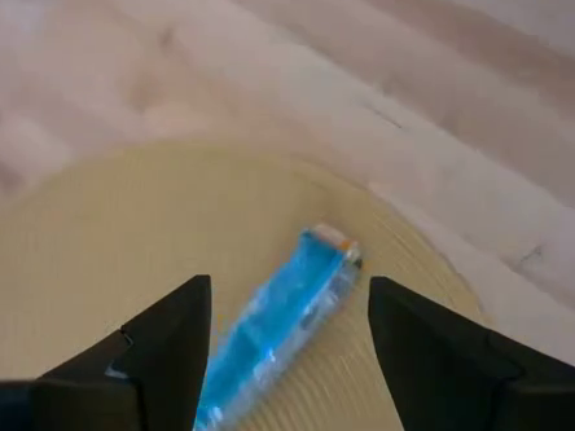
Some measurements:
forward TCP travel left to the bar at [281, 325] (centimetres) ... 7.7
vertical error from the gripper's centerline to the bar at [281, 325], wrist view (centimetres) ... 6.2 down
